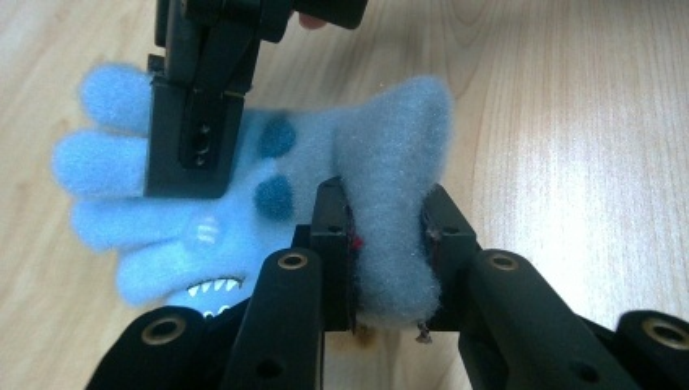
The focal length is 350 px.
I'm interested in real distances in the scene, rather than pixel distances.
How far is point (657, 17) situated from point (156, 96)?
20.7 centimetres

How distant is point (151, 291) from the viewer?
10.3 centimetres

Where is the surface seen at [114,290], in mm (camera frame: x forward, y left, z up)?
(156, 102, -42)

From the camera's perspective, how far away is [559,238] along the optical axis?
0.420ft

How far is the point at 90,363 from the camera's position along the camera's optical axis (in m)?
0.14

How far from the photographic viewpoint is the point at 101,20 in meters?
0.24

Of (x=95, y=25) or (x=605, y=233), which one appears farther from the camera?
(x=95, y=25)

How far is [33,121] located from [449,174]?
0.25 m

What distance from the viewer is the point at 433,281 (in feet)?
0.25

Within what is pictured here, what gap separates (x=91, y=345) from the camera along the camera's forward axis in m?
0.15

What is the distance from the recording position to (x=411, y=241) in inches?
3.14

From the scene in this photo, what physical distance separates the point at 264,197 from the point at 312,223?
1.06 inches

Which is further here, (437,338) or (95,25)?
(95,25)

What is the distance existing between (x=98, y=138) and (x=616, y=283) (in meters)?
0.17

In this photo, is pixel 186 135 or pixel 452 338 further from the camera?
pixel 452 338

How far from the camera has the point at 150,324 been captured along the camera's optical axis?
58mm

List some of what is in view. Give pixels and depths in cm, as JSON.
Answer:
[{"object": "fluffy blue glove", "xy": [242, 210], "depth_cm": 9.9}]

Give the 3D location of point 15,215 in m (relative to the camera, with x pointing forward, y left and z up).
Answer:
(0.186, 0.175, -0.011)
